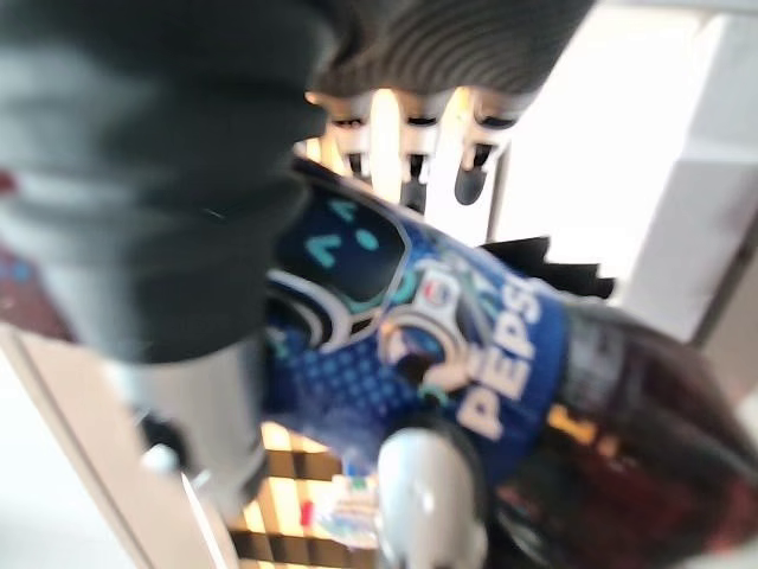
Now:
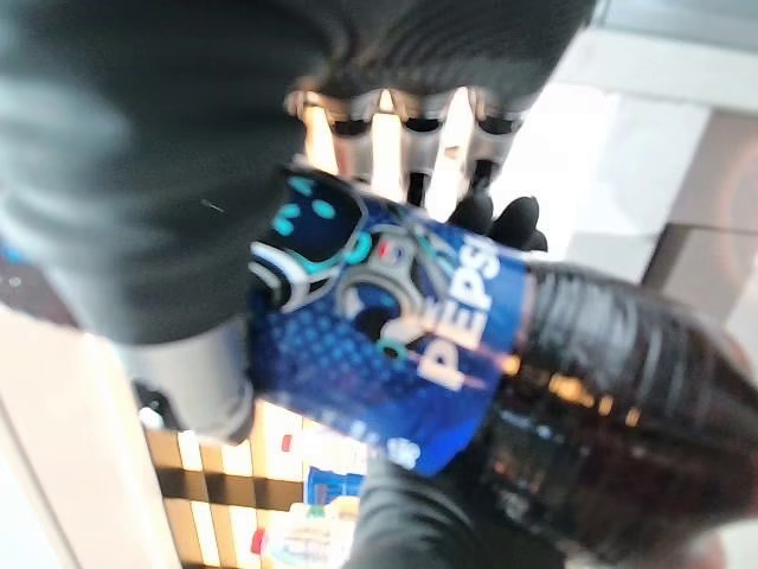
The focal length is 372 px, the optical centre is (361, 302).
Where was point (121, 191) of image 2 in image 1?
on the gripper
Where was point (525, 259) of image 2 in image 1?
moved
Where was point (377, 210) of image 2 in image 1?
moved
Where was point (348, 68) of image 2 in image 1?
on the gripper
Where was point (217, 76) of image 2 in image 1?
on the gripper
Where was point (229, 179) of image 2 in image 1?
on the gripper
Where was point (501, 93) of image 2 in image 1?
on the gripper
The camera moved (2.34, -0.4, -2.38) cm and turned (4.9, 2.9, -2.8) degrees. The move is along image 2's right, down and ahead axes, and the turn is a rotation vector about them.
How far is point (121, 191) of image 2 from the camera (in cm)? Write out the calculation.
Same point in image 1: it moves with the camera, so can't triangulate
Depth ≈ 4.7 cm
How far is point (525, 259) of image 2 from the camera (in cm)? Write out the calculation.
Same point in image 1: it moved, so can't triangulate
Depth ≈ 10.4 cm
